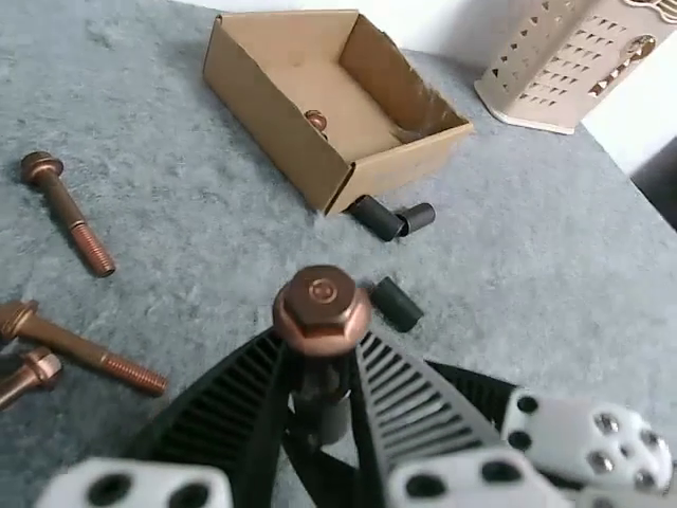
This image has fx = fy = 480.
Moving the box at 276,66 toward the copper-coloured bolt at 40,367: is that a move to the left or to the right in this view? Left.
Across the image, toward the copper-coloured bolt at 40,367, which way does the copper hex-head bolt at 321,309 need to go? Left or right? Left.
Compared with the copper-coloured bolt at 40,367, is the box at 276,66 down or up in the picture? Up.
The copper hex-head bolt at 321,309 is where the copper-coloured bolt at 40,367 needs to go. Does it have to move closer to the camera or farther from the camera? Closer.
